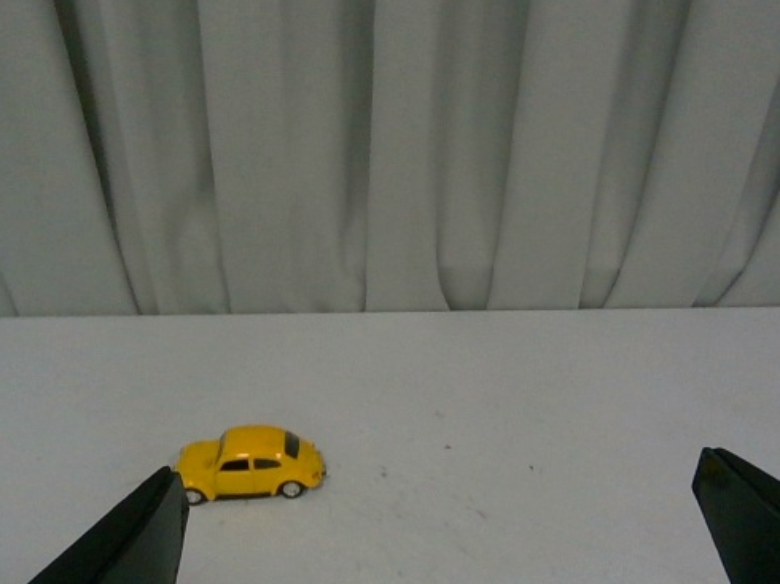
Estimate the straight-line distance from the gripper tips to the glossy yellow toy car at pixel (257,460). Use cm. A rough figure will do. Write numbers in words.
thirty-one centimetres
